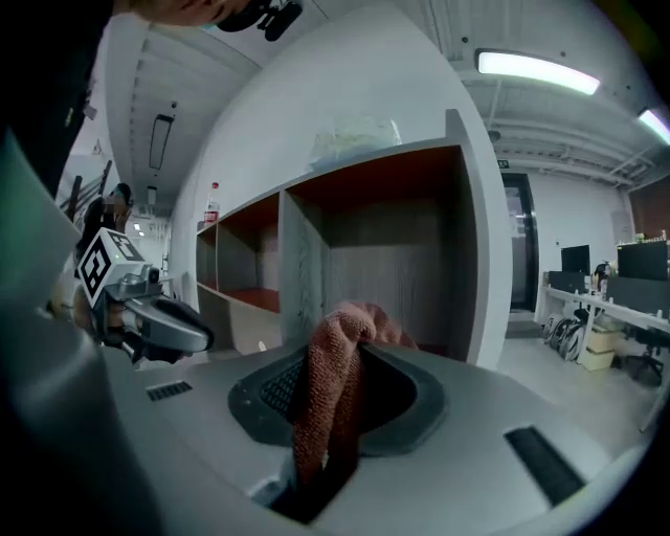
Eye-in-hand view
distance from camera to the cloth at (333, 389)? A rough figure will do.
0.08m, roughly.
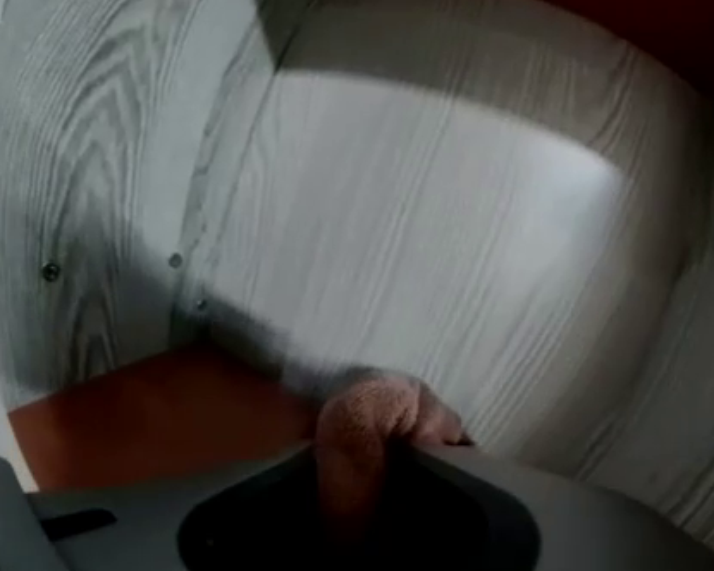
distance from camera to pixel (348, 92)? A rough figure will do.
0.13m, roughly.
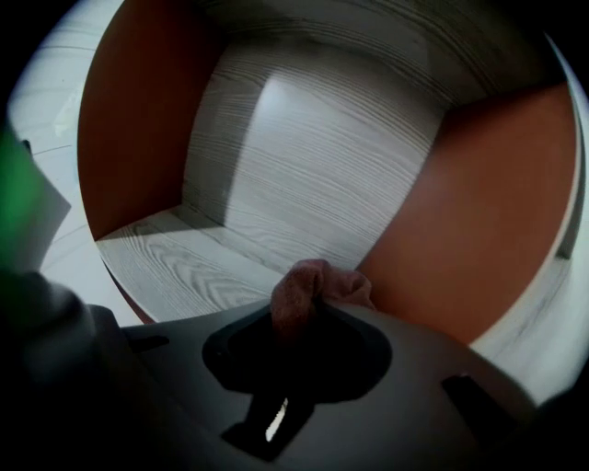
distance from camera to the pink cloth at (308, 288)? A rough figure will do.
0.08m, roughly.
